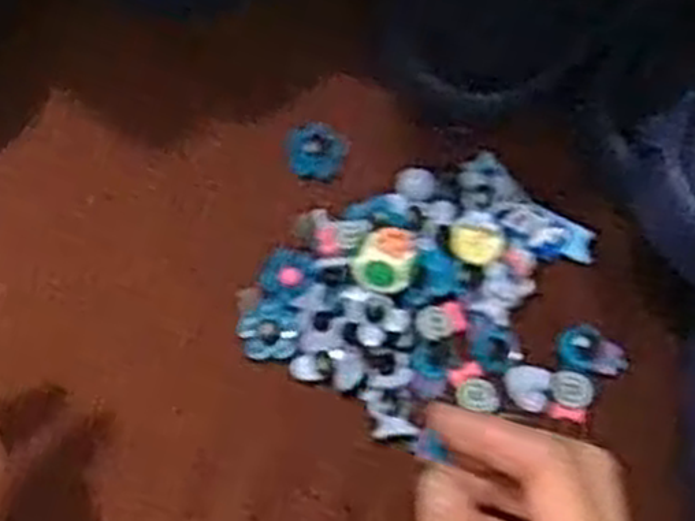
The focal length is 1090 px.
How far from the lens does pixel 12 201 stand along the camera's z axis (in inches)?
18.73

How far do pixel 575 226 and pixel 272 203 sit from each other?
0.132 meters

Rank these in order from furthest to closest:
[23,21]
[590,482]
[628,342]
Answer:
1. [628,342]
2. [23,21]
3. [590,482]

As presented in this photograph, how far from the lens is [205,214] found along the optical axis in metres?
0.484

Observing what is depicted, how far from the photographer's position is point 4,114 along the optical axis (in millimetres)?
468

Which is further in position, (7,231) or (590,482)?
(7,231)

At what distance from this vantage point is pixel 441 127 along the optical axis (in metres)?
0.490

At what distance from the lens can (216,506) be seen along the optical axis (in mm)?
463

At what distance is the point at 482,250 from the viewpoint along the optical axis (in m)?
0.489

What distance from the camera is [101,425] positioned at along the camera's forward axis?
18.25 inches

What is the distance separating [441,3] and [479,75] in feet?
0.120

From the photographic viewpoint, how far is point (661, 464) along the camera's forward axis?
0.510 meters

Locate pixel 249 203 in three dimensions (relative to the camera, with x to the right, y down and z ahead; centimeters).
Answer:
(-4.5, -2.6, 48.5)

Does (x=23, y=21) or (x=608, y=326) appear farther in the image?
(x=608, y=326)

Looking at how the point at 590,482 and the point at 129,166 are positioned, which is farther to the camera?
the point at 129,166

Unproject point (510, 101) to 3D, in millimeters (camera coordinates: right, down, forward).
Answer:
(69, -70, 487)

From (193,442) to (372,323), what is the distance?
0.299 feet

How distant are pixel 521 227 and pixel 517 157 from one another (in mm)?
31

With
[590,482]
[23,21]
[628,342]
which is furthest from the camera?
[628,342]

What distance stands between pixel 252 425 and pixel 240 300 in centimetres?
5.4

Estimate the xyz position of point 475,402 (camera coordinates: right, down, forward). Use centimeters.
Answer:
(5.1, 5.9, 48.2)

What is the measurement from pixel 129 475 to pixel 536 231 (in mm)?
205

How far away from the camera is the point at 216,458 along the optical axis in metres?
0.467
